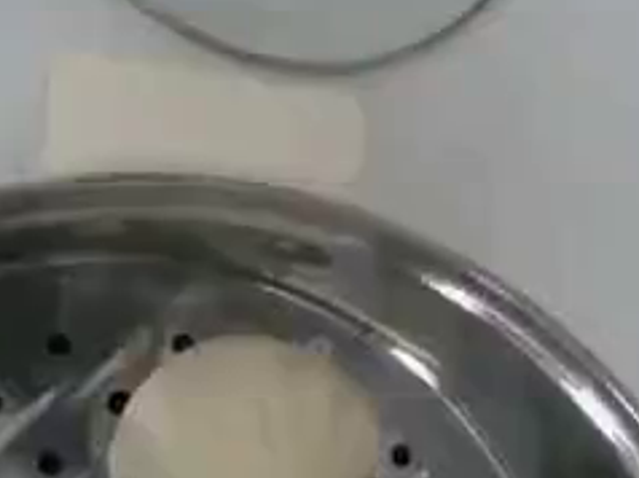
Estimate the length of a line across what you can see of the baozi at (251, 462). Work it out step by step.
Physical size ≈ 6.0 cm
Edge pixels: (111, 465), (379, 460)
Size in pixels = √((379 − 111)² + (465 − 460)²) = 268 px
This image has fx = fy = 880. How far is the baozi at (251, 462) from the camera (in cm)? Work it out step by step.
Depth = focal length × physical size ÷ size in pixels = 880 × 6.0 ÷ 268 = 19.7 cm
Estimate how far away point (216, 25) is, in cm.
41.6
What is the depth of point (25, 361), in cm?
23.1
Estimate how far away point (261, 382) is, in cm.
19.6
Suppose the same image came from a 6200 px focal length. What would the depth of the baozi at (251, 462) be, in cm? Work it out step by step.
Depth = focal length × physical size ÷ size in pixels = 6200 × 6.0 ÷ 268 = 138.8 cm
